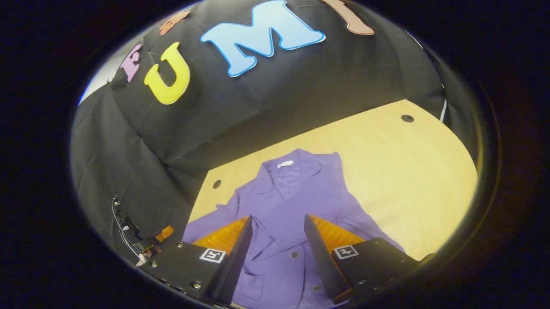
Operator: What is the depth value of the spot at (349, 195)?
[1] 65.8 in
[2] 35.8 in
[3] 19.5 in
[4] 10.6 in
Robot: [4] 10.6 in
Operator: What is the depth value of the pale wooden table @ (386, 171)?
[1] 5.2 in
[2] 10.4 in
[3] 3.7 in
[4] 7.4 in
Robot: [2] 10.4 in
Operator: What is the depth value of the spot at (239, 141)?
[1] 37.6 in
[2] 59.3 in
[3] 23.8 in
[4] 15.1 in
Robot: [3] 23.8 in
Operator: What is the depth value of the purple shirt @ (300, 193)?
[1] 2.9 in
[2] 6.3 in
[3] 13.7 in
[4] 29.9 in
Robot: [3] 13.7 in
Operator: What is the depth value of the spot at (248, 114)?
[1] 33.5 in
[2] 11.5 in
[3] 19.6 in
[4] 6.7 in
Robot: [3] 19.6 in
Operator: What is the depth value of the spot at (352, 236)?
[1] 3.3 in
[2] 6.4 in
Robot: [1] 3.3 in
